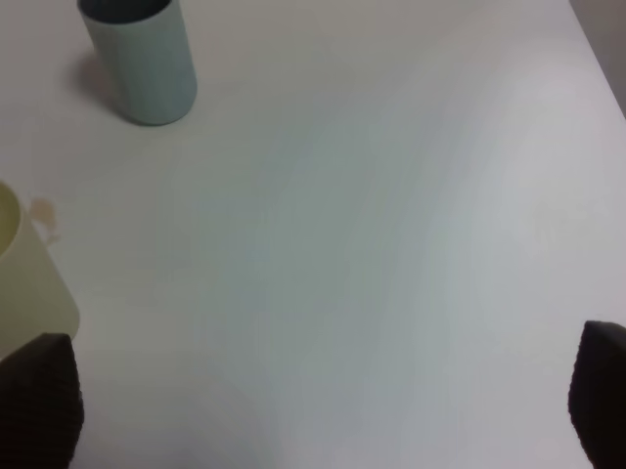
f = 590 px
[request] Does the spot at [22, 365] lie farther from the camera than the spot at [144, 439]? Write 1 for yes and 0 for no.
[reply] 0
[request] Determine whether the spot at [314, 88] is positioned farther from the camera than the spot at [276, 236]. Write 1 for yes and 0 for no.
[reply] 1
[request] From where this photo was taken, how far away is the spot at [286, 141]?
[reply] 46.0 cm
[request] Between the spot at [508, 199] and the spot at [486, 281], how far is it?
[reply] 7.4 cm
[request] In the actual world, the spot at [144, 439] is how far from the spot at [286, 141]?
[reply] 24.1 cm
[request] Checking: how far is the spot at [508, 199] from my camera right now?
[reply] 42.1 cm
